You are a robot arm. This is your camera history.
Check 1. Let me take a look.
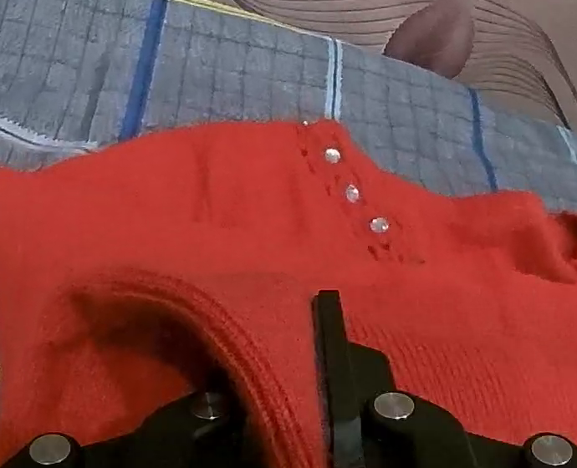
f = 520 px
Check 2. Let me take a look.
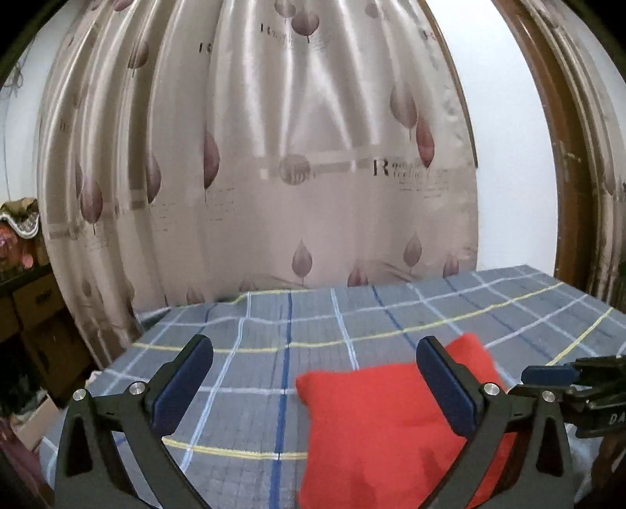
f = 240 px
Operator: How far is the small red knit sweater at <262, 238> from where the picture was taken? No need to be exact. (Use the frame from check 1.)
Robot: 20 cm
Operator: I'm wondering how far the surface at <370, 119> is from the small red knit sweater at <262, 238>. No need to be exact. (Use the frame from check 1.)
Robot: 12 cm
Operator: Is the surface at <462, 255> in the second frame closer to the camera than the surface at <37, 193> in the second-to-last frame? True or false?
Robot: false
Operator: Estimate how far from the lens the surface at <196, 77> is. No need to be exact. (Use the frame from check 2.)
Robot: 43 cm
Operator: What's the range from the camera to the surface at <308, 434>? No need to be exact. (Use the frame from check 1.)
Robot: 8 cm
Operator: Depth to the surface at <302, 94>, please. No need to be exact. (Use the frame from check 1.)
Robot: 27 cm
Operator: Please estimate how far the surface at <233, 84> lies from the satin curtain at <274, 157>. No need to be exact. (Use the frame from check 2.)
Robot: 23 cm
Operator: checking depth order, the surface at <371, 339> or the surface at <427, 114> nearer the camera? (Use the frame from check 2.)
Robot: the surface at <371, 339>
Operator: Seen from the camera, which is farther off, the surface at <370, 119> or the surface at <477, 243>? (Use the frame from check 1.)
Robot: the surface at <370, 119>
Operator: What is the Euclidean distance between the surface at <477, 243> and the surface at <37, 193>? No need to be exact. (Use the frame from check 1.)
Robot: 20 cm
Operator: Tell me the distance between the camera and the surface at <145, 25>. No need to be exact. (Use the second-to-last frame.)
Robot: 25 cm
